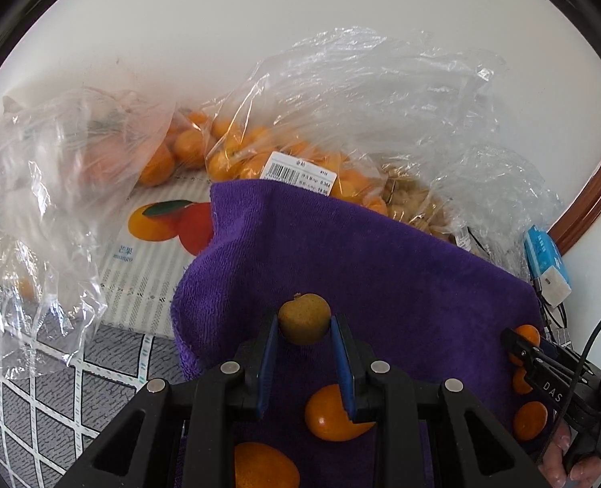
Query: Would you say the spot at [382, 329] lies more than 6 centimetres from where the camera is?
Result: Yes
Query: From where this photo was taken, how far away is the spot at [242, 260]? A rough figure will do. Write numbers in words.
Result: Twelve centimetres
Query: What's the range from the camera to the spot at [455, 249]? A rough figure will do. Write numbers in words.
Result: Eighteen centimetres
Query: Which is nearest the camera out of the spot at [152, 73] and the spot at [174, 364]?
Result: The spot at [174, 364]
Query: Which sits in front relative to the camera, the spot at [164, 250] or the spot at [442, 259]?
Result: The spot at [164, 250]
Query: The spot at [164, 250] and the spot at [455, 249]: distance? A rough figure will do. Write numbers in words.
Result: Twenty-three centimetres
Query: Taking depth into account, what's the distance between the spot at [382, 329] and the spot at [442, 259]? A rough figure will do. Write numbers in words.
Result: Eight centimetres
